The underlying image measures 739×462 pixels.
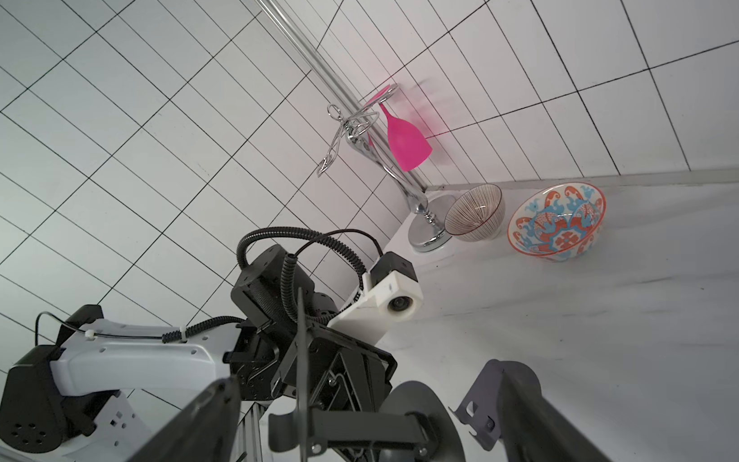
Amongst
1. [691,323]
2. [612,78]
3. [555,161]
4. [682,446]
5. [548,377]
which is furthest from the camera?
[555,161]

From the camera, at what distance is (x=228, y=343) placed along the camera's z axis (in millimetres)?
344

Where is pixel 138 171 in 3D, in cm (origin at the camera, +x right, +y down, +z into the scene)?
(-49.7, -11.9, 64.0)

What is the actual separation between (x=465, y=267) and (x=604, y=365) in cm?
25.7

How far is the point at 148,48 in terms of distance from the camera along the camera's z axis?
0.630 m

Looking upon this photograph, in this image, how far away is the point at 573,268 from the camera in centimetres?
40.9

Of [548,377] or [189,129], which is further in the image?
[189,129]

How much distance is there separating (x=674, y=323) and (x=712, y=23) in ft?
0.877

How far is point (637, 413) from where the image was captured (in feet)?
0.919

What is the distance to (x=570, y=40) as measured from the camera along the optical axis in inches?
14.54

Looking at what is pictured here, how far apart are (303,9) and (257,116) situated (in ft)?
0.817

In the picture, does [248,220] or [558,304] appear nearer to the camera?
[558,304]

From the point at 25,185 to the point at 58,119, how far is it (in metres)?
0.134

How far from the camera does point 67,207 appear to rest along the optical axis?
1.951ft

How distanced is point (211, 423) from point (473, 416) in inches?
14.19

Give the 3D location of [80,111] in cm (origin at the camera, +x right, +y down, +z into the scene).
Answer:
(-58.1, -22.4, 59.1)

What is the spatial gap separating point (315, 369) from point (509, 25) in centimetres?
45.8

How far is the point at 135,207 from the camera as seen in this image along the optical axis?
0.643 m

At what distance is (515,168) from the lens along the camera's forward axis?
60.5cm

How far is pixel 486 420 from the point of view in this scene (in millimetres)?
349

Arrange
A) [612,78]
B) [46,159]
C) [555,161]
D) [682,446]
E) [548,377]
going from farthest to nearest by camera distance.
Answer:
[46,159]
[555,161]
[612,78]
[548,377]
[682,446]

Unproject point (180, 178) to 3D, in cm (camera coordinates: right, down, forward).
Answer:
(-42.9, -11.1, 67.4)

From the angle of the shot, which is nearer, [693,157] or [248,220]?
[693,157]
